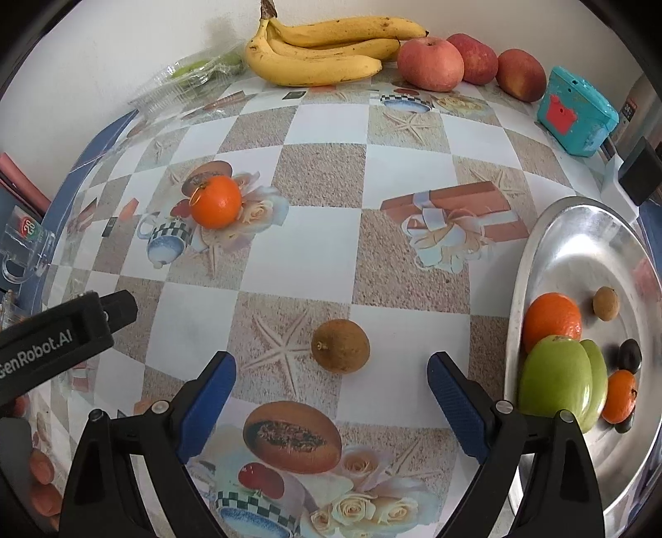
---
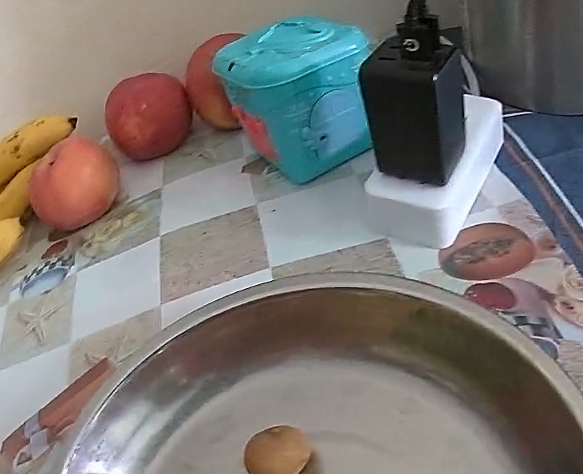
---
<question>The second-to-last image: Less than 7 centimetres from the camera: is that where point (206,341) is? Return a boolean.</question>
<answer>False</answer>
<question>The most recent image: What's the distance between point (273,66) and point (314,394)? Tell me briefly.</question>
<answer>I get 17.7 centimetres.</answer>
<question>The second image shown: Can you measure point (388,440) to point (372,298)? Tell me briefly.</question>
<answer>About 6.0 centimetres apart.</answer>
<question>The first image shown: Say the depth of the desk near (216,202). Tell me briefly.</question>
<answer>The camera is 14.0 centimetres from the desk near (216,202).</answer>
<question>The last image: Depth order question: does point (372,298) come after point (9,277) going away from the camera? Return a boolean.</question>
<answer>False</answer>
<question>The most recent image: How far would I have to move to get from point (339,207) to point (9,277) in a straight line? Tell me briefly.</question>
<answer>They're about 26.4 centimetres apart.</answer>
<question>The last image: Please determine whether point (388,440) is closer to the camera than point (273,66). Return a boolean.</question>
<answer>True</answer>
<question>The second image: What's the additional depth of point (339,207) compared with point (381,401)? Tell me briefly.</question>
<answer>Roughly 9.7 centimetres.</answer>
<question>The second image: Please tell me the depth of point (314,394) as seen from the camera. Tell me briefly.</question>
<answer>About 20.8 centimetres.</answer>
